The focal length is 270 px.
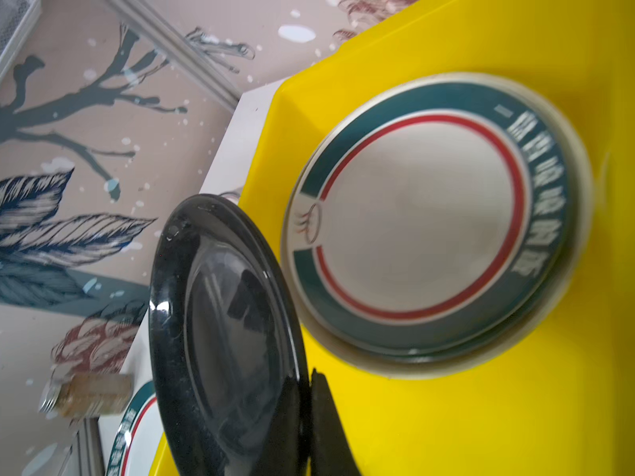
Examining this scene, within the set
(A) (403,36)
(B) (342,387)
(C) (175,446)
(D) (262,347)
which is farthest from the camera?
(B) (342,387)

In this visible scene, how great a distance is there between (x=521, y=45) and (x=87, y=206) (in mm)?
659

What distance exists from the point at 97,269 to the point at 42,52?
36.5 cm

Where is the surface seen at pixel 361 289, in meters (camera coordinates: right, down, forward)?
(0.030, 0.033, 0.187)

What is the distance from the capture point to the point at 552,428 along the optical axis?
14.7cm

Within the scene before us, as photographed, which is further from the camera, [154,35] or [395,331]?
[154,35]

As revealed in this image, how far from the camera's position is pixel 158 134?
55.2 centimetres

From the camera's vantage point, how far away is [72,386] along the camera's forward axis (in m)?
0.406

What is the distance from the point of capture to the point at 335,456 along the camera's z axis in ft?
0.200

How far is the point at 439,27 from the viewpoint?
17.6 cm

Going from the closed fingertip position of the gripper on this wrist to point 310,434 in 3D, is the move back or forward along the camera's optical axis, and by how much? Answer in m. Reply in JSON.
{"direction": "back", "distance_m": 0.019}

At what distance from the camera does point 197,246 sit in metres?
0.152

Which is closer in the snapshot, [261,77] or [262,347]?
[262,347]

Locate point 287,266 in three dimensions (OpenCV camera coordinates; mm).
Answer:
(-26, 22, 220)

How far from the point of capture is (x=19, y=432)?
48.9cm

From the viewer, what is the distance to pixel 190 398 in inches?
6.11

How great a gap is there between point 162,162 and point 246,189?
1.466 feet

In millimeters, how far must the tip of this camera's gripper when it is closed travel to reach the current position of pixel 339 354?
82

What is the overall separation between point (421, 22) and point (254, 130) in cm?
37.1

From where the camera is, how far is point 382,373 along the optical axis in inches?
6.01

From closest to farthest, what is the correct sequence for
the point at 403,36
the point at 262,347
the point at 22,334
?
the point at 262,347
the point at 403,36
the point at 22,334

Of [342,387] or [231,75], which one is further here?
[231,75]

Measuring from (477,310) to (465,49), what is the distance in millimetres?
159

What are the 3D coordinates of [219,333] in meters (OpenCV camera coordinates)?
(-0.054, 0.049, 0.146)

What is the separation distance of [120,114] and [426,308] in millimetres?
625

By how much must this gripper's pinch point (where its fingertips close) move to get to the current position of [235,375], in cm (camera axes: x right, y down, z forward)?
(-3.7, 1.8, 4.3)

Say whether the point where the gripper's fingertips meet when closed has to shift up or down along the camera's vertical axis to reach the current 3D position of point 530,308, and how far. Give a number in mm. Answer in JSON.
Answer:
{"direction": "up", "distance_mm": 19}
